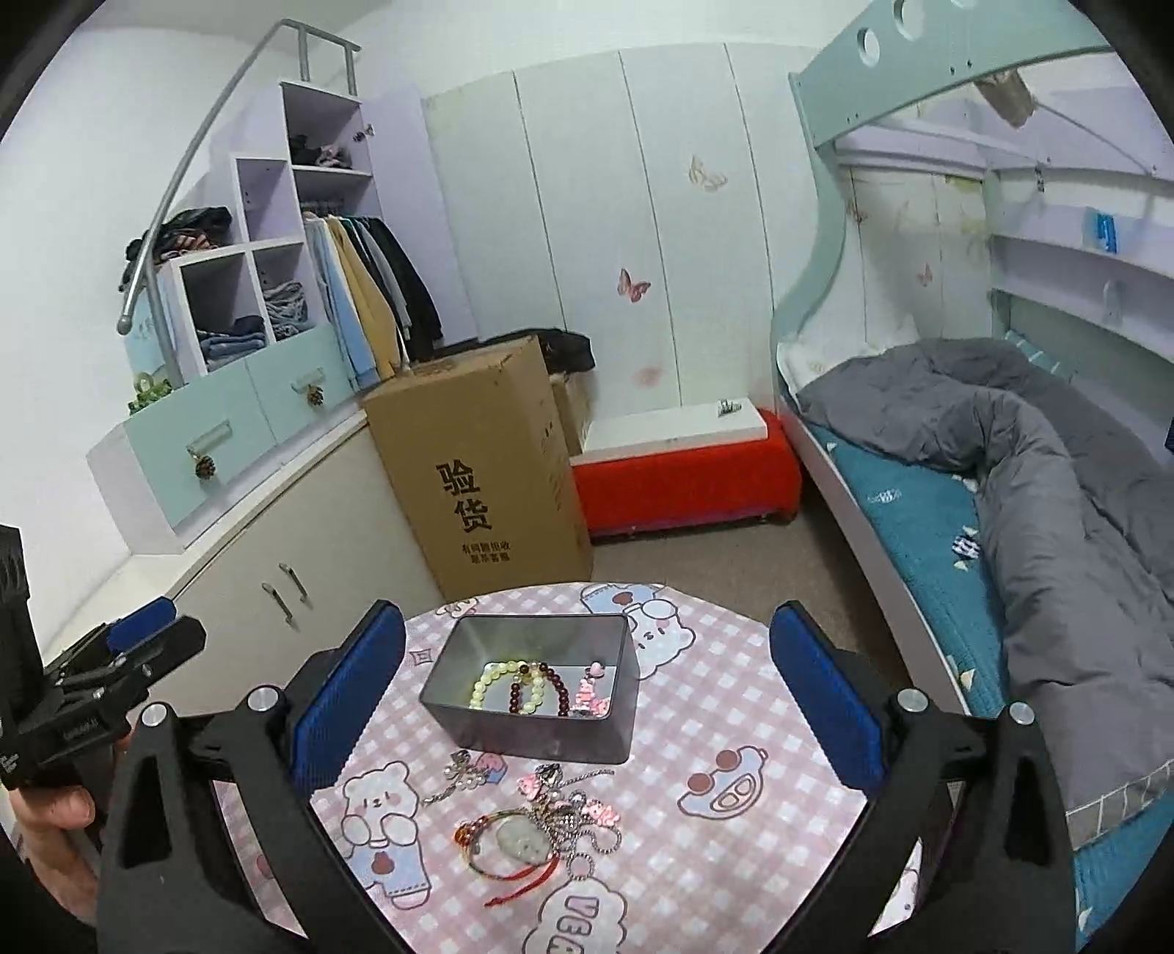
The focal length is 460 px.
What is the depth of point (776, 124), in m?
1.151
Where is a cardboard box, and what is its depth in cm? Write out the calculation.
Location: (572, 395)
Edge pixels: (567, 374), (583, 445)
Size in the image = √((583 - 567)² + (445 - 374)²) = 73 px
Physical size ≈ 24.9 cm
Distance = focal length × physical size / size in the image = 460 × 24.9 / 73 = 156.9 cm
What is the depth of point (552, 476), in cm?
121.6
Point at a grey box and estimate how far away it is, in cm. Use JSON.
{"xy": [569, 643], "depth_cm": 34.9}
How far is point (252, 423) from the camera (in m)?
0.846
